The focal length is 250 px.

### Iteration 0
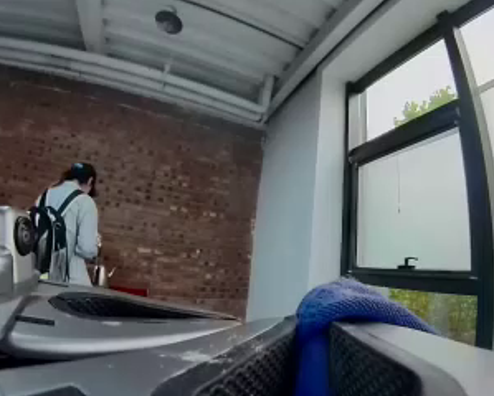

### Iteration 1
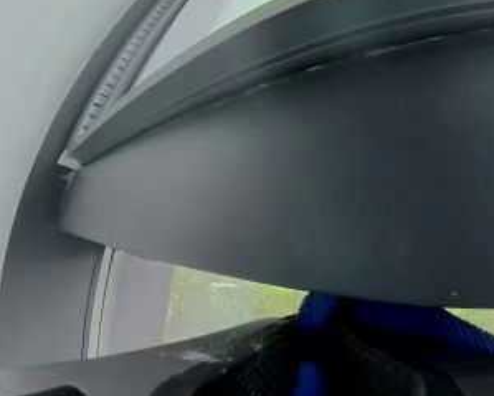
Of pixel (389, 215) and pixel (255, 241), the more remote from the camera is pixel (255, 241).
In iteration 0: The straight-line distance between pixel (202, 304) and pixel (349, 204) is 1.67 m.
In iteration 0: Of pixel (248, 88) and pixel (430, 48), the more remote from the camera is pixel (248, 88).
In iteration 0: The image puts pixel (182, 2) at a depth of 1.61 m.
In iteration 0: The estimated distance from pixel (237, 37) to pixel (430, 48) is 1.48 m.
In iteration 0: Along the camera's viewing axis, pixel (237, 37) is 1.88 m out.
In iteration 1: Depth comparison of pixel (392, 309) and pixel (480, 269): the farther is pixel (392, 309).
